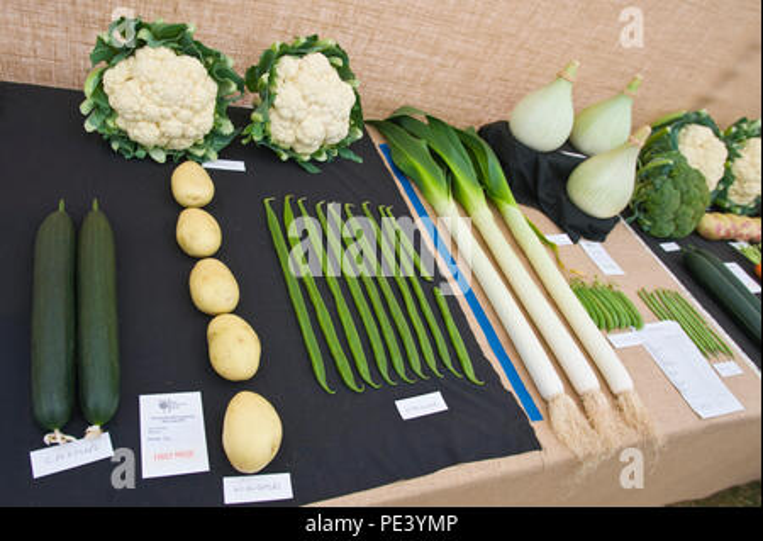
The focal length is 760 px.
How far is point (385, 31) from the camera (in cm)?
176.0
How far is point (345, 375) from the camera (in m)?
1.21
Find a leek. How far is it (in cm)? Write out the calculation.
Position in the image: (484, 270)
Opposite edges: (399, 111), (589, 453)
Size in the image = sqrt((589 - 399)^2 + (453 - 111)^2) = 391 px
Physical size: about 76.0 cm
Distance from the camera = focal length * physical size / size in the image = 760 * 76.0 / 391 = 147.7 cm
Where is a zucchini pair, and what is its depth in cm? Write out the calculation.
Position in the image: (73, 323)
Opposite edges: (63, 202), (70, 440)
Size in the image = sqrt((70 - 63)^2 + (440 - 202)^2) = 238 px
Physical size: about 33.0 cm
Distance from the camera = focal length * physical size / size in the image = 760 * 33.0 / 238 = 105.4 cm
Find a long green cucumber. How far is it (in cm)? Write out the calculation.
Position in the image: (53, 321)
Opposite edges: (51, 429), (61, 200)
Size in the image = sqrt((61 - 51)^2 + (429 - 200)^2) = 229 px
Physical size: about 31.3 cm
Distance from the camera = focal length * physical size / size in the image = 760 * 31.3 / 229 = 103.9 cm
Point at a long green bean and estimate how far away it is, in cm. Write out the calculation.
Position in the image: (297, 299)
Opposite edges: (267, 199), (328, 392)
Size in the image = sqrt((328 - 267)^2 + (392 - 199)^2) = 202 px
Physical size: about 32.9 cm
Distance from the camera = focal length * physical size / size in the image = 760 * 32.9 / 202 = 123.8 cm
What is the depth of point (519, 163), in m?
1.81
